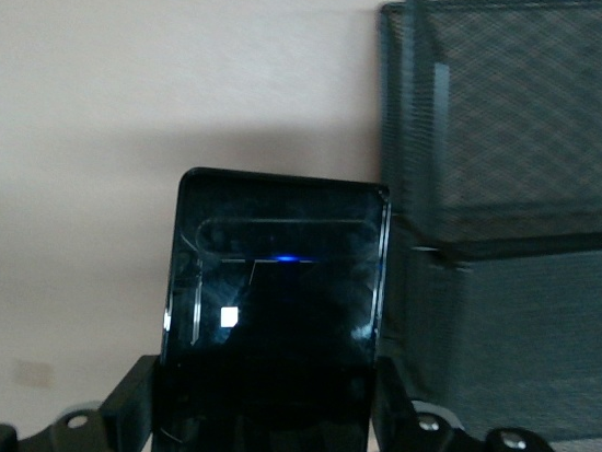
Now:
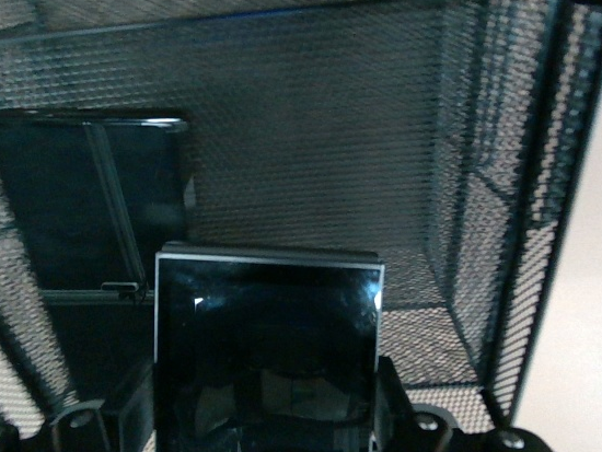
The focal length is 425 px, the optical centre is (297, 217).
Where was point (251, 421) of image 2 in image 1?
out of view
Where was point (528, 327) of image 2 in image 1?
out of view
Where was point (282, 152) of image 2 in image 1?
[532, 293]
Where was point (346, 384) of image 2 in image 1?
moved
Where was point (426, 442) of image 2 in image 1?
on the gripper
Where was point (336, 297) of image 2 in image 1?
moved
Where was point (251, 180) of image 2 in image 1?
[503, 315]
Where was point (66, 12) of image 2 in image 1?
hidden
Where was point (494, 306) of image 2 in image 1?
out of view
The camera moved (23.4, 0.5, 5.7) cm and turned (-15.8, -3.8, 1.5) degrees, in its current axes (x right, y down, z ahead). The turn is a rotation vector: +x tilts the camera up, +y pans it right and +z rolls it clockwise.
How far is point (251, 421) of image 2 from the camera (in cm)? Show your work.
In image 1: out of view, so can't triangulate
Depth ≈ 13.5 cm
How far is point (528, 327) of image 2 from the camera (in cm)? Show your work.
In image 1: out of view, so can't triangulate
Depth ≈ 18.2 cm
